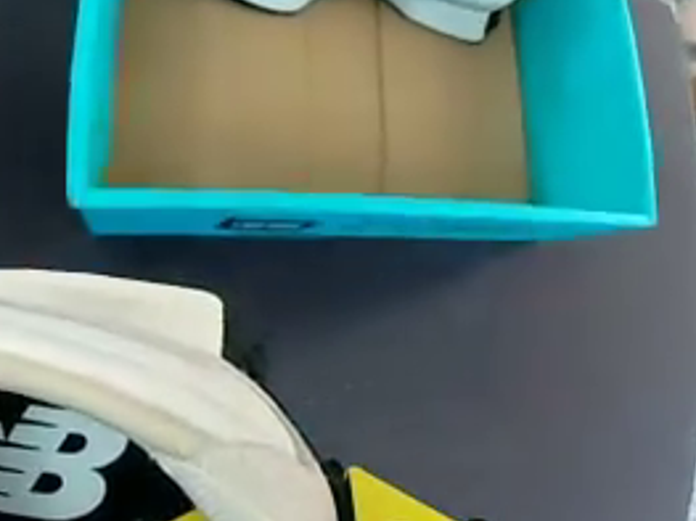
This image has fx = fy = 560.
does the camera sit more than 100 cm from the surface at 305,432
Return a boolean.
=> False
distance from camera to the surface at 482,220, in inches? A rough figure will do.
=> In this image, the depth of the surface at 482,220 is roughly 12 in.
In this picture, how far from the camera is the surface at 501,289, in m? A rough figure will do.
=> The distance between the lens and the surface at 501,289 is 0.47 m.
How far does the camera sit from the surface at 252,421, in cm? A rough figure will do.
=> Relative to the camera, the surface at 252,421 sits at a depth of 8 cm.
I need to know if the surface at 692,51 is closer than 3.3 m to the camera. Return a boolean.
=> True
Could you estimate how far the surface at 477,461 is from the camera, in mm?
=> Measured from the camera, the surface at 477,461 is 455 mm away.
